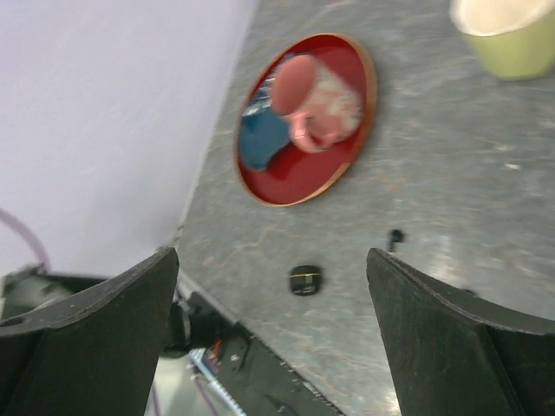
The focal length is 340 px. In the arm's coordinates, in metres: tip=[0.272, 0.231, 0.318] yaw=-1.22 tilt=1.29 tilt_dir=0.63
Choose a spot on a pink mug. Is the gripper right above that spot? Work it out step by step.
Pink mug: pixel (321, 106)
Spot straight below the gripper: (467, 290)
Offset right in the image: about -0.110 m
Offset up in the image: about 0.233 m
Image right, in the arm's axes = (cos(yaw), sin(yaw)) = (cos(-1.22), sin(-1.22)) = (0.344, -0.939)
Image up, in the arm's axes = (-sin(yaw), cos(yaw)) = (0.939, 0.344)
Move = offset right * image right + offset up * image up = -0.110 * (0.344, -0.939) + 0.233 * (0.939, 0.344) = (0.181, 0.183) m
Goal = tip + move = (0.272, 0.231) + (0.181, 0.183) = (0.453, 0.414) m
Length of the move = sqrt(0.181^2 + 0.183^2) = 0.257 m
Lined up (within 0.02 m)? 0.257 >= 0.02, so no
